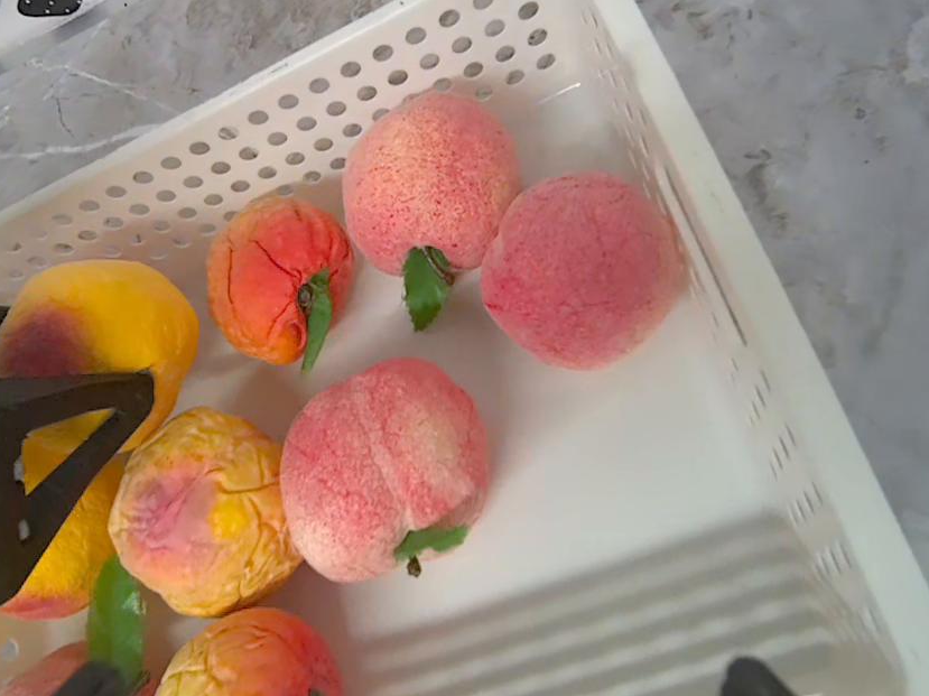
Query: If the camera had to dodge the basket @ (x=687, y=535), which way should it dodge, right or left?
A: left B: right
Result: A: left
Query: Dragging the basket @ (x=687, y=535) to the right in the image: toward the centre or away from the centre?
A: away from the centre B: toward the centre
Result: A: away from the centre
